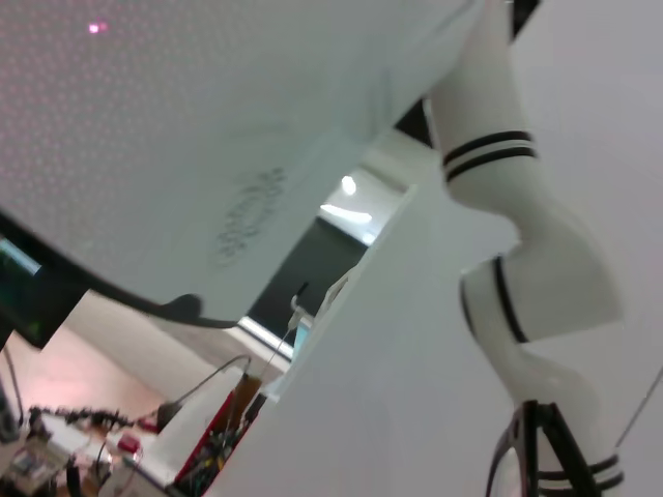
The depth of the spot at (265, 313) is 3.590m.
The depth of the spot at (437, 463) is 0.751m.
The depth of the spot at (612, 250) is 0.758m.
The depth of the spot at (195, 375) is 2.876m.
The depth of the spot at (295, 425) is 0.785m.
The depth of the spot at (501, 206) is 0.417m.
